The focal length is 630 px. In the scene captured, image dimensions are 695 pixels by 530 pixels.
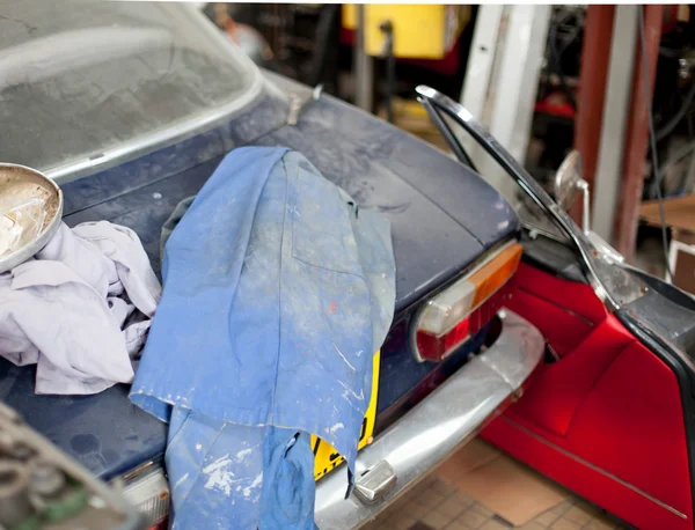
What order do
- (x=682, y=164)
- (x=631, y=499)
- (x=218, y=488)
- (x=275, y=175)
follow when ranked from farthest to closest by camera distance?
(x=682, y=164), (x=631, y=499), (x=275, y=175), (x=218, y=488)

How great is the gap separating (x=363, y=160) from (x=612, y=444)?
1.05m

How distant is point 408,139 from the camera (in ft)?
6.23

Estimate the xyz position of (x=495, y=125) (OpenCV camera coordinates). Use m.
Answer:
(0.64, -0.60, 2.71)

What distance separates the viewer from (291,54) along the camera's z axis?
4512 mm

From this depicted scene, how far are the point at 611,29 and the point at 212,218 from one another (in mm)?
1926

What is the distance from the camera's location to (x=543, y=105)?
130 inches

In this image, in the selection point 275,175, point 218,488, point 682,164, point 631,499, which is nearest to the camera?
point 218,488

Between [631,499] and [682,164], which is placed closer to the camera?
[631,499]

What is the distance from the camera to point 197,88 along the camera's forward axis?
5.88 feet

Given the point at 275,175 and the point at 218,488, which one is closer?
the point at 218,488

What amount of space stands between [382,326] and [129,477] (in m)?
0.54

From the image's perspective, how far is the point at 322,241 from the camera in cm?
134

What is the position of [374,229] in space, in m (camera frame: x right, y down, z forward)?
(0.06, -0.08, 1.49)

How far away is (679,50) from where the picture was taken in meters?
2.75

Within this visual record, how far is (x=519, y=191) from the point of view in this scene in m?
2.22

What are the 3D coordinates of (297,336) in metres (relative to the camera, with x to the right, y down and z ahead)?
(-0.09, 0.13, 1.15)

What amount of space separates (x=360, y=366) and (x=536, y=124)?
2.64 meters

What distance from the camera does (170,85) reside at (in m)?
1.75

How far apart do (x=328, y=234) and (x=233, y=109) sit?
0.64 m

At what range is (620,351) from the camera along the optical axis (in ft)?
5.45

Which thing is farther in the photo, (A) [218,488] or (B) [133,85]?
(B) [133,85]

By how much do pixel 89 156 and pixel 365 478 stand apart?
1.00 metres
